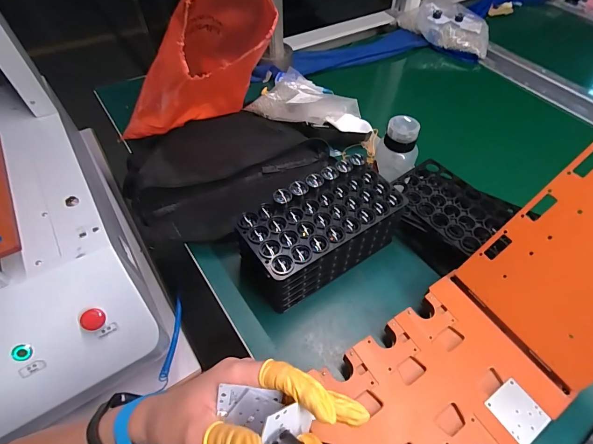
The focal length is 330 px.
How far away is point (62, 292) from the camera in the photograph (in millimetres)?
476

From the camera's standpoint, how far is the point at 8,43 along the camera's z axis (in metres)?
0.594

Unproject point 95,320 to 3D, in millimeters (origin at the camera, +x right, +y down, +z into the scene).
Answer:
(-273, 135, 472)

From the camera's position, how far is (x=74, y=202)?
544 millimetres

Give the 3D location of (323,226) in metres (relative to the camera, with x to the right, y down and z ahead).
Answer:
(0.032, 0.006, 0.385)

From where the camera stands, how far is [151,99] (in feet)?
1.641

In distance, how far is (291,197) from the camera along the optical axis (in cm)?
39.7

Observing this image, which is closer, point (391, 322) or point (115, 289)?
point (391, 322)

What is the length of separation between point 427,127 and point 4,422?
3.637 ft

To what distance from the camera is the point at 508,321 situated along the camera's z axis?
352 millimetres

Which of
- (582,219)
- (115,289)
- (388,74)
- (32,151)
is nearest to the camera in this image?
(582,219)

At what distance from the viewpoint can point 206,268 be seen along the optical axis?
0.450m

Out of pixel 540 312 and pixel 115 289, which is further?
pixel 115 289

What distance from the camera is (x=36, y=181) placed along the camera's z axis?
1.946 ft

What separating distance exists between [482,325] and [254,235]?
0.911 feet

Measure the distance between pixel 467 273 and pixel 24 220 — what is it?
2.047ft

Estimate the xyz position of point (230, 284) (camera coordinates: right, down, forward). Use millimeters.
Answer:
(-84, 82, 437)

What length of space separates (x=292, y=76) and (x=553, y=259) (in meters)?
0.563

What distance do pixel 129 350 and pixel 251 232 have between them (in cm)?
28.9

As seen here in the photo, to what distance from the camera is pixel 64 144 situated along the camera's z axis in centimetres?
64.9

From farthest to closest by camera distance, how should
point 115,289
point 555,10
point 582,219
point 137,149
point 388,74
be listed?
point 555,10 → point 388,74 → point 137,149 → point 115,289 → point 582,219

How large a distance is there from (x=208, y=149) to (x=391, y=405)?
0.442 metres

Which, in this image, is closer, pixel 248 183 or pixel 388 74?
pixel 248 183
